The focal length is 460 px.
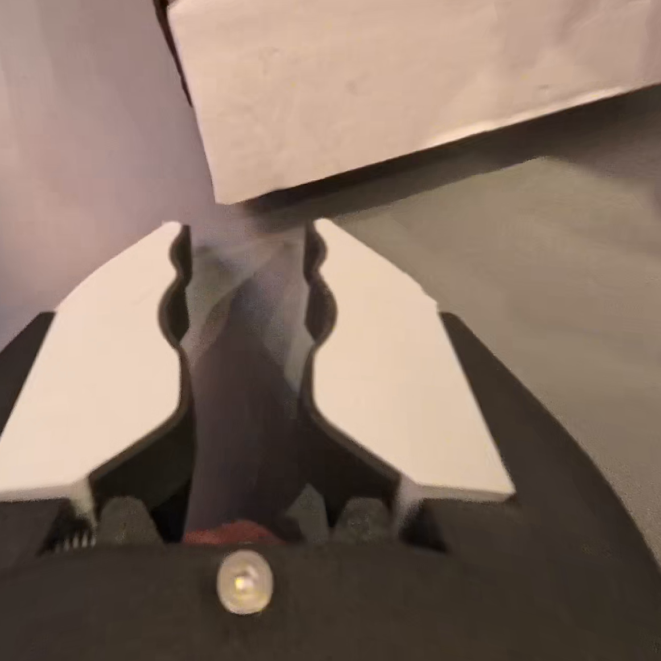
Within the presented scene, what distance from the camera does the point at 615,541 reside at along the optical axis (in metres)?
0.068

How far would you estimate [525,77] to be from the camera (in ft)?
0.413

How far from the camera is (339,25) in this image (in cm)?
10.5

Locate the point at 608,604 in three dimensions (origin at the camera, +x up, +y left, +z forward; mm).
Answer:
(-29, -29, 62)

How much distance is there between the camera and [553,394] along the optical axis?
0.157 metres

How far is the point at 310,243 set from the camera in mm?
112

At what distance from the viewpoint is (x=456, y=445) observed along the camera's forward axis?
7.5 cm

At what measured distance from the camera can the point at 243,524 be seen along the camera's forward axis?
141 millimetres

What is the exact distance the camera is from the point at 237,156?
113mm

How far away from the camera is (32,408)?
6.7 cm
